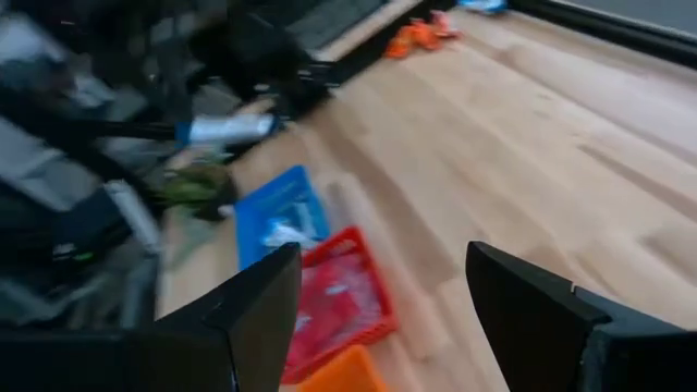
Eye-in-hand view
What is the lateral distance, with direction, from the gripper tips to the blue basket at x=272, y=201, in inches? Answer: left 5.2 in
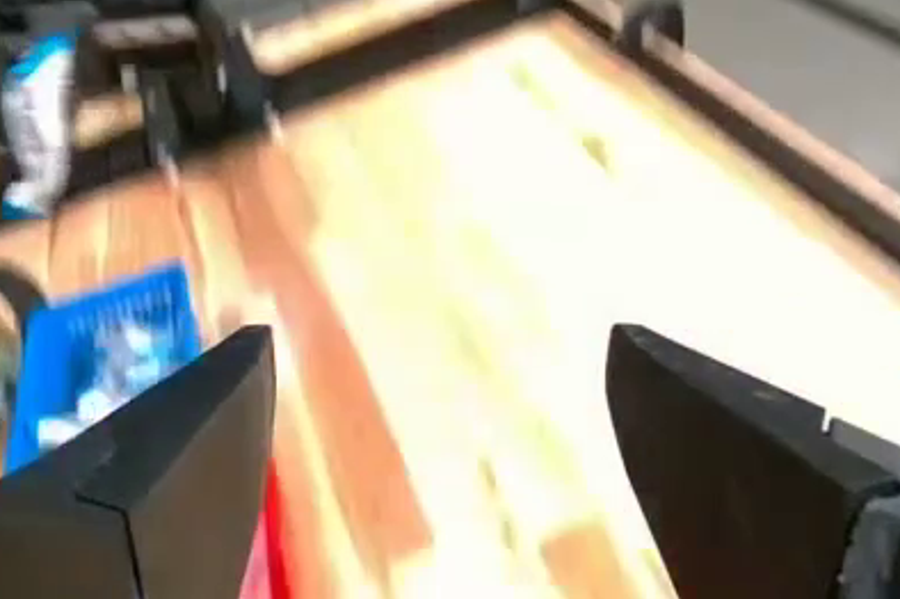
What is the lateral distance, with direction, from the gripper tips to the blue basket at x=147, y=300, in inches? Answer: left 6.9 in
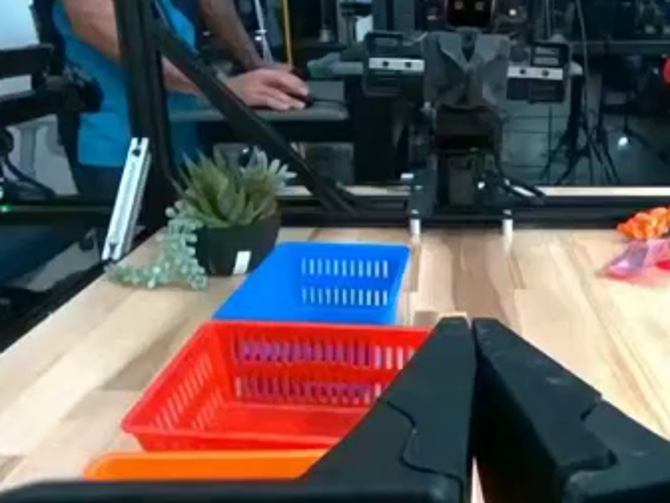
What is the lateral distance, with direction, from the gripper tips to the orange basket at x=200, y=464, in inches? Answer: left 4.2 in
